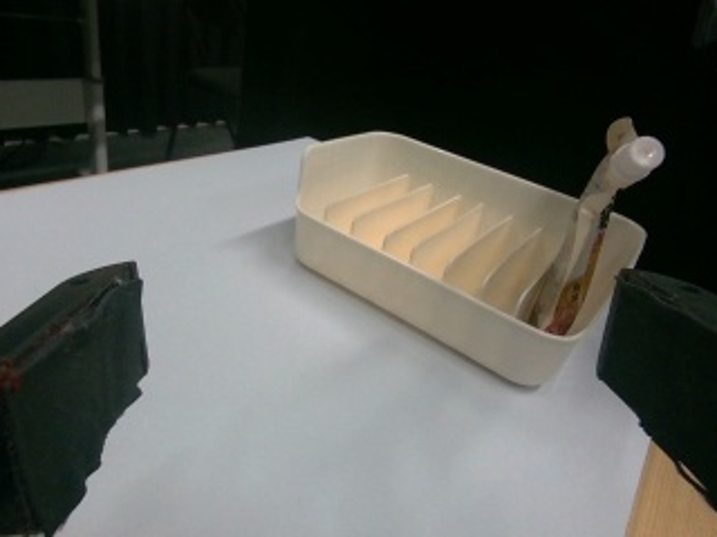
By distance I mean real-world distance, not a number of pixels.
The direct distance between pixel (175, 470) and pixel (261, 117) works out to 145.9cm.
The estimated depth of pixel (187, 220) from the camera is 42.7cm.
The estimated depth of pixel (287, 213) from the camera is 47.9cm.
Between pixel (160, 211) and pixel (287, 213), the distance is 12.0cm.
In this image, the depth of pixel (261, 117) is roughly 154.0cm.
How much farther pixel (160, 211) is than pixel (175, 470) from the camera: 20.9cm.
As far as I can tell, pixel (88, 262) is 34.3cm from the camera.
The depth of pixel (518, 341) is 30.2cm.
